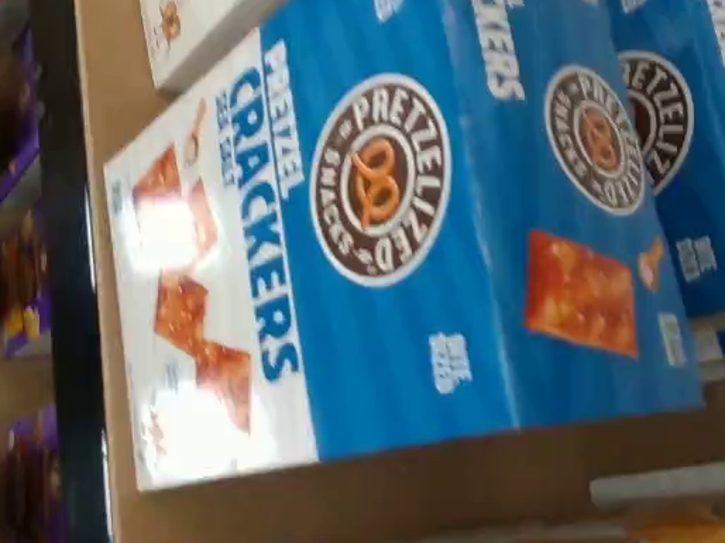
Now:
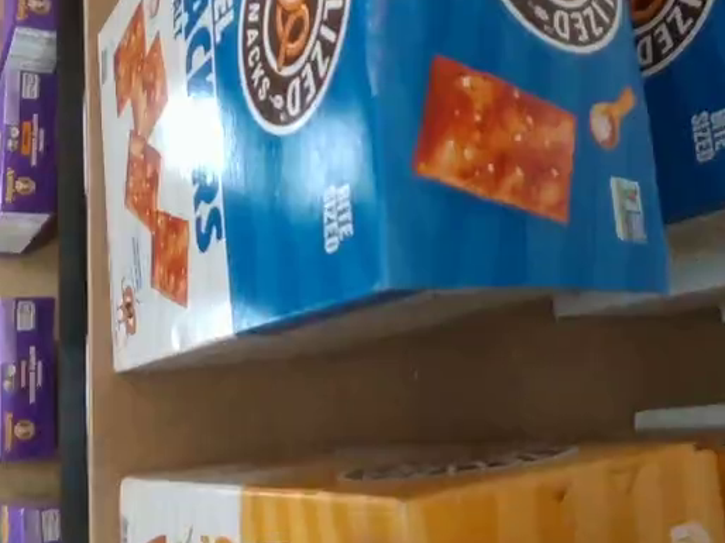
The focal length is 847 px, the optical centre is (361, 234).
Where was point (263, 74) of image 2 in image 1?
[343, 230]
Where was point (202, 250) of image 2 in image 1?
[270, 381]
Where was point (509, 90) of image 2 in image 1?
[585, 252]
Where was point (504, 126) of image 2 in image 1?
[586, 282]
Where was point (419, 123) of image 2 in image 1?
[525, 286]
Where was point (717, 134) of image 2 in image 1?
[701, 258]
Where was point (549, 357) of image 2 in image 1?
[515, 439]
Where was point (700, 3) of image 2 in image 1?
[675, 149]
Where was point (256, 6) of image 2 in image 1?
[330, 171]
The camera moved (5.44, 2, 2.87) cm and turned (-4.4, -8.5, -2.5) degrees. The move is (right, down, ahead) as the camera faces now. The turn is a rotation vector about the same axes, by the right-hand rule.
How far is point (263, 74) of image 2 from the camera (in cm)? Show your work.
Match in image 1: (343, 230)
Lens distortion: small
Without the rotation = (343, 230) rotated by (4.4, 8.5, 2.5) degrees = (471, 166)
Disparity in x = 471 − 263 = 208 px
Pixels from centre = 471 − 361 = 110 px
Depth = (focal length × move right − pixels from centre × move ahead) ÷ disparity = (847 × 5.44 − 110 × 2.87) ÷ 208 = (4607.68 − 315.7) ÷ 208 = 4291.98 ÷ 208 = 20.6 cm
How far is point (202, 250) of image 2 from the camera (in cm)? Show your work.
Match in image 1: (270, 381)
Lens distortion: small
Without the rotation = (270, 381) rotated by (4.4, 8.5, 2.5) degrees = (392, 313)
Disparity in x = 392 − 202 = 190 px
Pixels from centre = 392 − 361 = 31 px
Depth = (focal length × move right − pixels from centre × move ahead) ÷ disparity = (847 × 5.44 − 31 × 2.87) ÷ 190 = (4607.68 − 88.97) ÷ 190 = 4518.71 ÷ 190 = 23.8 cm
